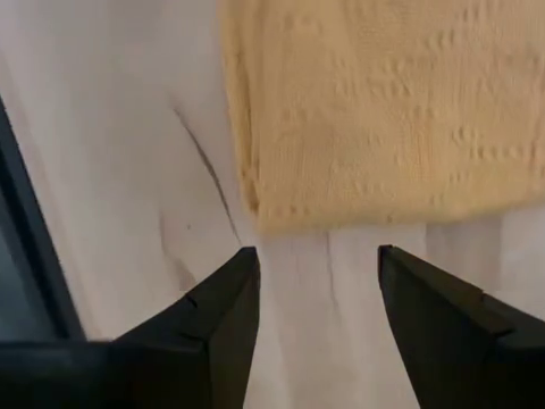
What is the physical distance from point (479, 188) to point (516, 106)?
0.129 ft

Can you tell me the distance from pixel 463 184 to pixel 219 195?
11.7cm

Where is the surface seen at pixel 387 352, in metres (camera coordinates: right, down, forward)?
(0.067, 0.086, 0.210)

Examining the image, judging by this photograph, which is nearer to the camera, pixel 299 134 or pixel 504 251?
pixel 299 134

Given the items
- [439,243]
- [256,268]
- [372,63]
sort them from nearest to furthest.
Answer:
[256,268], [372,63], [439,243]

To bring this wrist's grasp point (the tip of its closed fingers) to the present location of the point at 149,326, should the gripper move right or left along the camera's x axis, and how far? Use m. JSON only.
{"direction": "left", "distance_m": 0.035}

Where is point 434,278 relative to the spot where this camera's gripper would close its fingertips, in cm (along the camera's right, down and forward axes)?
(2.2, -0.2, -2.8)

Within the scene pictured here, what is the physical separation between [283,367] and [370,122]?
0.140m

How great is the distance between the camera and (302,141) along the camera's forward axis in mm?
156

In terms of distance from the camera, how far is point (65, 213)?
0.565ft

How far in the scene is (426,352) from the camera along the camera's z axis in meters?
0.077

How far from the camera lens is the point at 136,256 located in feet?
0.592

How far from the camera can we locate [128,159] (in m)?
0.168

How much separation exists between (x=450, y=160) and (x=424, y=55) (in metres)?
0.049

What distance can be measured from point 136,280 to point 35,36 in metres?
0.114

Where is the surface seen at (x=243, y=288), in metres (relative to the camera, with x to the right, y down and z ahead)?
(-0.006, 0.018, 0.081)

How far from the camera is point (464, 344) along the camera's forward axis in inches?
2.52

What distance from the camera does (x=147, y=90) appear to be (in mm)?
161

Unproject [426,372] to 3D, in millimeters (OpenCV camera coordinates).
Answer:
(33, 36, 78)

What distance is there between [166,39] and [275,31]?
48 millimetres

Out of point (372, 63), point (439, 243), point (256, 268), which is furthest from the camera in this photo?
point (439, 243)

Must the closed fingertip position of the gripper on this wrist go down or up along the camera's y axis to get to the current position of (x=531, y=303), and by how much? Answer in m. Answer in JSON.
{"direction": "down", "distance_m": 0.040}

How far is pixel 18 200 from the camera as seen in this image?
6.69 inches

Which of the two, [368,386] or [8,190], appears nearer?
[8,190]

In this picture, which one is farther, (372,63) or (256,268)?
(372,63)

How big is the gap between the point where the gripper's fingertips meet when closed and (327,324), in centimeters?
10.5

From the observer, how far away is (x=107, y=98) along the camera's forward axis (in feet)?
0.527
